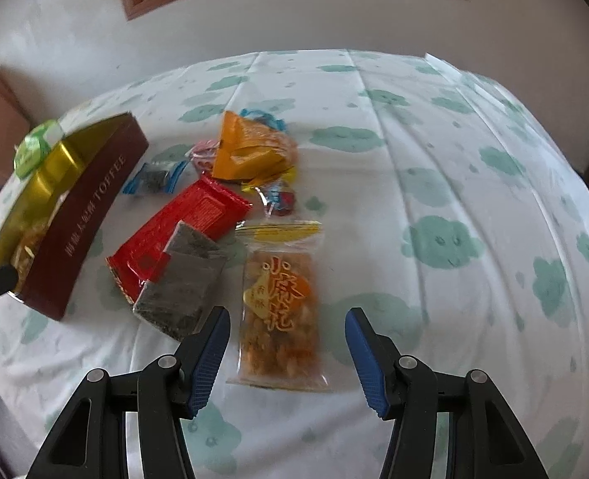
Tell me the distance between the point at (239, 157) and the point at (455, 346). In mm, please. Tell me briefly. That's roughly 186 mm.
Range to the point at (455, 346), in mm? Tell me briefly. Estimated at 122 mm.
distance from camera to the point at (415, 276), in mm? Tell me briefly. Maybe 150 mm.
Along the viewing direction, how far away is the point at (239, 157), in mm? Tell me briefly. Maybe 167 mm.
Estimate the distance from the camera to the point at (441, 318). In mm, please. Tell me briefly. Approximately 133 mm.
